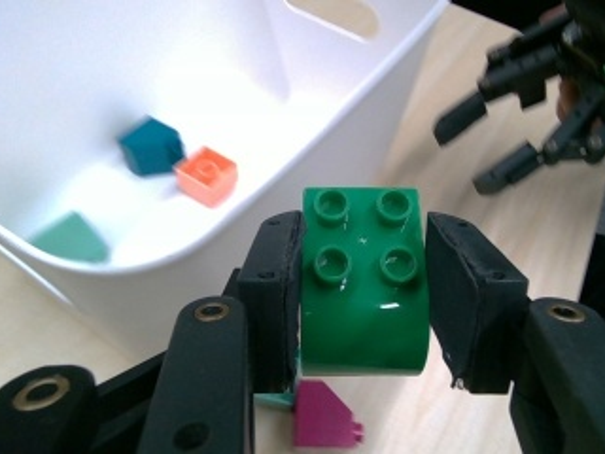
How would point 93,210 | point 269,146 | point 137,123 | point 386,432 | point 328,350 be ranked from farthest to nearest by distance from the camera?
point 269,146 → point 137,123 → point 93,210 → point 386,432 → point 328,350

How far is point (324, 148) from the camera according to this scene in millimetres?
164

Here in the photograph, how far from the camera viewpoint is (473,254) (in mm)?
76

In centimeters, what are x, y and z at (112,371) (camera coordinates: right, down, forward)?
(-10.8, 8.3, 24.1)

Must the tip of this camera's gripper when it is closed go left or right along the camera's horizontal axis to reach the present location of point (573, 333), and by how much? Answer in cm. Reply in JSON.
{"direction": "right", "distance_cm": 2.4}

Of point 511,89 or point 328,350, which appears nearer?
point 328,350

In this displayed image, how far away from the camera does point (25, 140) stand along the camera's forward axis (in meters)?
0.252

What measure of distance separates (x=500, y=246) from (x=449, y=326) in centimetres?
25.9

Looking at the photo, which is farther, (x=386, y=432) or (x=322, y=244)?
(x=386, y=432)

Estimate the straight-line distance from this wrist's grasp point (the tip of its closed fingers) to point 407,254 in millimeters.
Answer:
24

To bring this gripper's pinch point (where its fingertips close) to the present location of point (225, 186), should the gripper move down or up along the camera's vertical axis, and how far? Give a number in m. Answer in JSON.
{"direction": "up", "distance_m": 0.037}

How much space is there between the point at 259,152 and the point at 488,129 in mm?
222

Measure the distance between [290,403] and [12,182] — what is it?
0.208 metres

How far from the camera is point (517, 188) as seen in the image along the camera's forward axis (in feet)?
1.127

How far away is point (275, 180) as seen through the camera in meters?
0.139

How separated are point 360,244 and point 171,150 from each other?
0.804ft

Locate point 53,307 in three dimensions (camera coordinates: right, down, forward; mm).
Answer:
(-151, 49, 260)

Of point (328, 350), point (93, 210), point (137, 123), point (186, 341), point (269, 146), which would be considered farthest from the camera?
point (269, 146)

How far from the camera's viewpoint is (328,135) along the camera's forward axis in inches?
6.26

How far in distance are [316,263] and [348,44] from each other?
0.867ft

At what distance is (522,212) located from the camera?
32.9 cm

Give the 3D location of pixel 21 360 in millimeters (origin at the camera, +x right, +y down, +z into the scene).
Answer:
(-158, 75, 242)

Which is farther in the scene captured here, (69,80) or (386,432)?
(69,80)

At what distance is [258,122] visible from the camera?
1.182ft

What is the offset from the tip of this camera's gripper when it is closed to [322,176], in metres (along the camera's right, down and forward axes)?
(-0.008, -0.030, 0.073)

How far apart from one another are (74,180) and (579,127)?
327 millimetres

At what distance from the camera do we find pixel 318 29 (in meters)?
0.312
